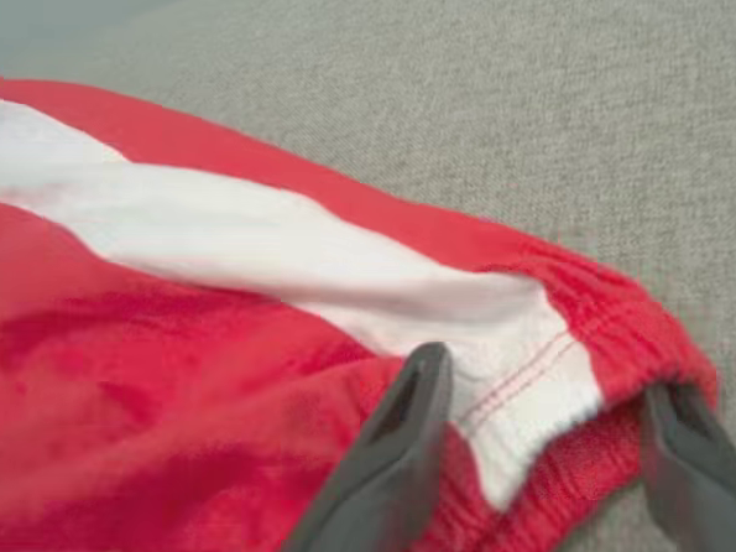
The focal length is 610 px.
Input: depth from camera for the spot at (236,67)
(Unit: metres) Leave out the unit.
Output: 0.225
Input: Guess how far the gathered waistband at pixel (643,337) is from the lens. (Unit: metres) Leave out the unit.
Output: 0.090
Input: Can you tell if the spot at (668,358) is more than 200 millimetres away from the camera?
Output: no
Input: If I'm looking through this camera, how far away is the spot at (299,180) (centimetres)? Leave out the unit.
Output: 15.8
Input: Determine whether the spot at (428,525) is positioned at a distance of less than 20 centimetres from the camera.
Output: yes
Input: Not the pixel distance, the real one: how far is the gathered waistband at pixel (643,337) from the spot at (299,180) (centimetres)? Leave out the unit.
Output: 9.6
